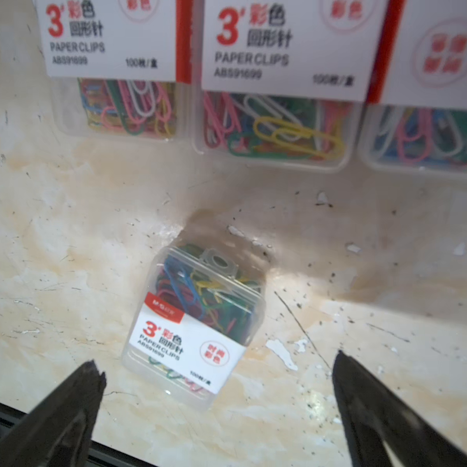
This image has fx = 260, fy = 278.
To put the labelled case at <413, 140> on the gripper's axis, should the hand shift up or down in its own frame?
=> up
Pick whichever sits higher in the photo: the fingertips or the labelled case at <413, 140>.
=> the labelled case at <413, 140>
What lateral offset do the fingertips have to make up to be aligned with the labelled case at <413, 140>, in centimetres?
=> right 5.4 cm
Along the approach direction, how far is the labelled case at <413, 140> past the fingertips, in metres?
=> roughly 0.013 m
